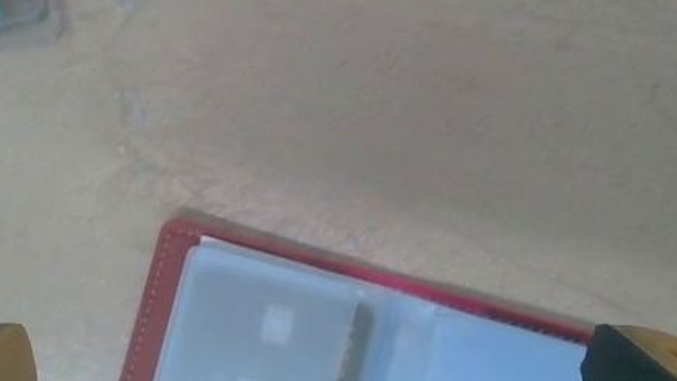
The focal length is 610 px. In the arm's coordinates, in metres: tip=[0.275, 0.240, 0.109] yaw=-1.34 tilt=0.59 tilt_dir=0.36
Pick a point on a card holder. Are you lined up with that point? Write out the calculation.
Card holder: pixel (281, 372)
Going straight down, the gripper lands at: (338, 283)
Error right in the picture ≈ -0.016 m
Error up in the picture ≈ -0.026 m
Picture right, in the arm's axes = (cos(yaw), sin(yaw)) = (cos(-1.34), sin(-1.34)) = (0.229, -0.973)
Picture up, in the arm's axes = (-sin(yaw), cos(yaw)) = (0.973, 0.229)
Move = error right * picture right + error up * picture up = -0.016 * (0.229, -0.973) + (-0.026) * (0.973, 0.229) = (-0.029, 0.010) m
Target = tip + move = (0.275, 0.240) + (-0.029, 0.010) = (0.246, 0.250) m
Length of the move = sqrt((-0.029)^2 + 0.010^2) = 0.031 m
Lined up (within 0.02 m)? 0.031 >= 0.02, so no
